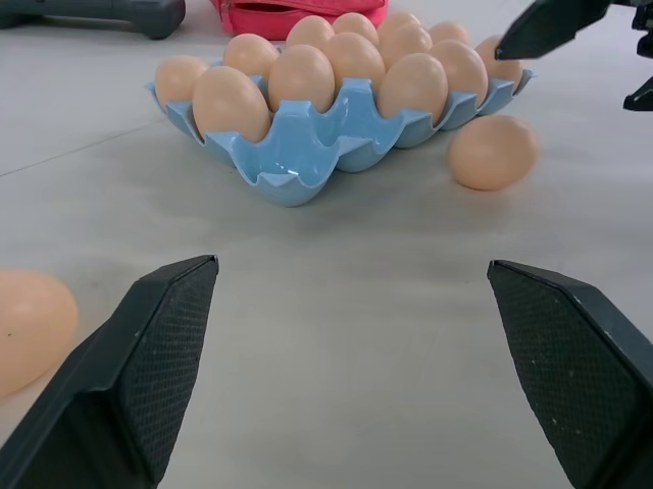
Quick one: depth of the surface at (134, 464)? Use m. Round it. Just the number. 0.06
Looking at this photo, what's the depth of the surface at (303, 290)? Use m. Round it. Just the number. 0.17
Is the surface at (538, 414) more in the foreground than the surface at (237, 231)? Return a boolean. true
